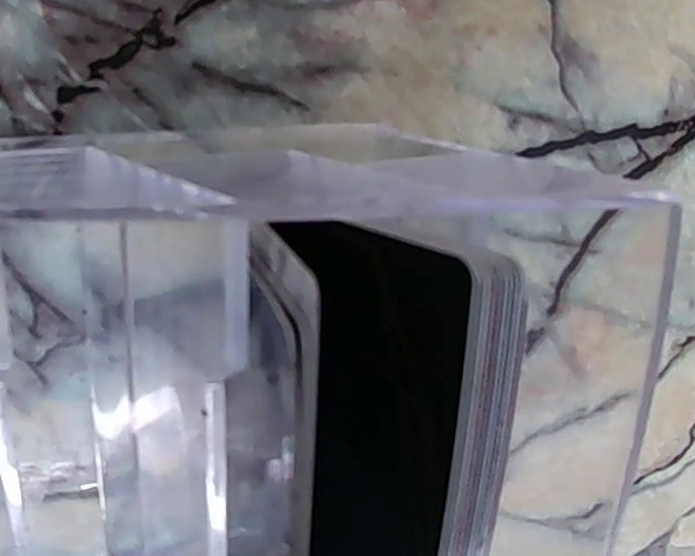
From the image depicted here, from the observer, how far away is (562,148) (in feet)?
0.59

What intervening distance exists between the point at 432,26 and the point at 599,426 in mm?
121

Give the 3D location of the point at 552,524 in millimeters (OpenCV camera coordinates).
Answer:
(61, 74, 218)

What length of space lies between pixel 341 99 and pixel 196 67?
3.0cm

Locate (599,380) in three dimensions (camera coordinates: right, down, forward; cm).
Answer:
(6.9, 2.9, 20.6)

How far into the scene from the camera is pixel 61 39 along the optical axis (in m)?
0.13

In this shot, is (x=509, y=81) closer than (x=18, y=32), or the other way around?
(x=18, y=32)

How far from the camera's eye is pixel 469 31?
0.16 metres

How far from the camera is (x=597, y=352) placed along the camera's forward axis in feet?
0.66

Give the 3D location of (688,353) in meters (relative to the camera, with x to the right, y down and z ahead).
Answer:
(0.103, 0.025, 0.219)

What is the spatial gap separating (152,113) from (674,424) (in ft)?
0.59

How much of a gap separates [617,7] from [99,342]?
0.460ft

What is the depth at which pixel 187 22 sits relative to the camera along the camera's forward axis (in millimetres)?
140

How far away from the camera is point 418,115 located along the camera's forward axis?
0.16 metres

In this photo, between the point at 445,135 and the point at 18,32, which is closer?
the point at 18,32

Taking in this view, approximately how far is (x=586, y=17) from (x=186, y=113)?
0.314 feet

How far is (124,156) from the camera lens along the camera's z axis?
5.21 inches

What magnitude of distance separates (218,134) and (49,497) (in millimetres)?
87

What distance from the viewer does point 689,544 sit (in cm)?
25.4

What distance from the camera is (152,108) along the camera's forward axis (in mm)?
142
